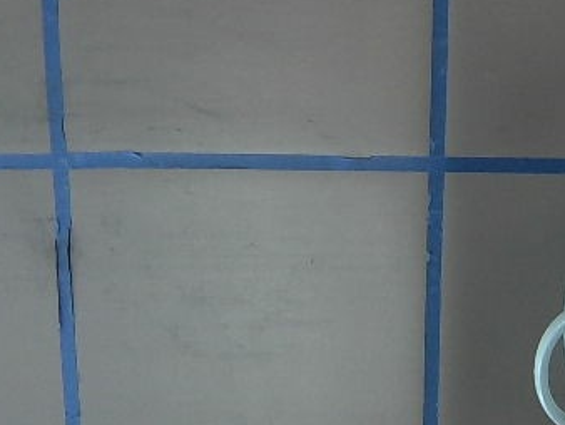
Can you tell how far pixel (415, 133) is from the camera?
47.5 cm

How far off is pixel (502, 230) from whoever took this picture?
47.8 cm

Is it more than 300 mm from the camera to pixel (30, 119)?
yep

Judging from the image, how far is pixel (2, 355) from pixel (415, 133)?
31.1 cm

